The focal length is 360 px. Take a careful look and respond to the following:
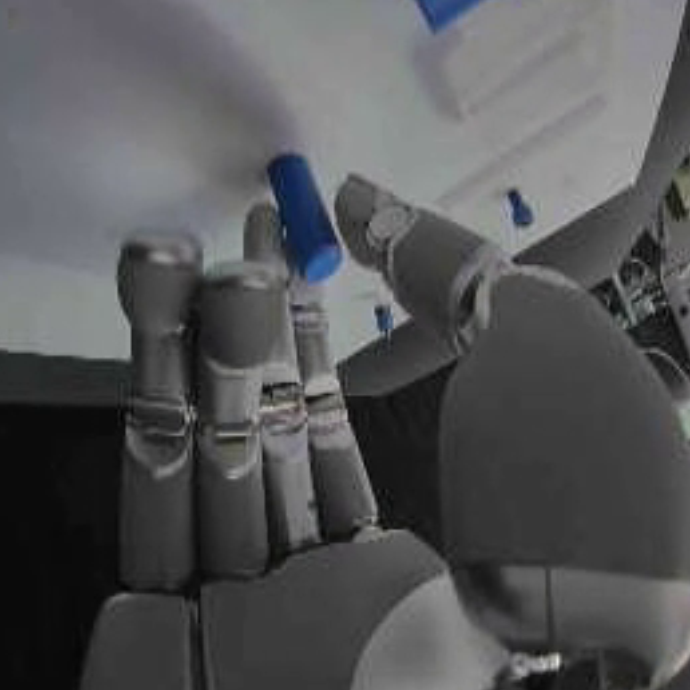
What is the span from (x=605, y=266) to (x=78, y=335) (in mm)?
715

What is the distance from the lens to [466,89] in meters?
0.133

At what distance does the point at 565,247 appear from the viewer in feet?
1.175

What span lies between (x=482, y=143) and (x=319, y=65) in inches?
3.99

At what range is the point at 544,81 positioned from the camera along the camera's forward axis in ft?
0.441

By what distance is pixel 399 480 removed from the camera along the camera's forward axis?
4.695 ft

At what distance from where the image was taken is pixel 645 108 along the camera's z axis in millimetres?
163

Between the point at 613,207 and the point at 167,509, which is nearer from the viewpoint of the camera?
the point at 167,509

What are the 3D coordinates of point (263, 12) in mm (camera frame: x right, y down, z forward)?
(-26, -77, 86)

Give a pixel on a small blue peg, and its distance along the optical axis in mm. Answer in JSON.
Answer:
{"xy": [306, 217], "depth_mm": 118}

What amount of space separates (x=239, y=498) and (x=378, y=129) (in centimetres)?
12.6

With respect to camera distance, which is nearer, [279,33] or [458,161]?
[279,33]

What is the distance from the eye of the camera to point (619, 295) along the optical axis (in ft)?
3.404

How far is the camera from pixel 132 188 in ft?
0.381

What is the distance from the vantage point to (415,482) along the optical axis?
5.016 ft

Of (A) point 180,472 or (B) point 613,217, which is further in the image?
(B) point 613,217

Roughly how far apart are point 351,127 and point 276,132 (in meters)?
0.032

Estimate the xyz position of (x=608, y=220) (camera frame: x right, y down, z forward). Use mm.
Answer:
(300, -114, 330)
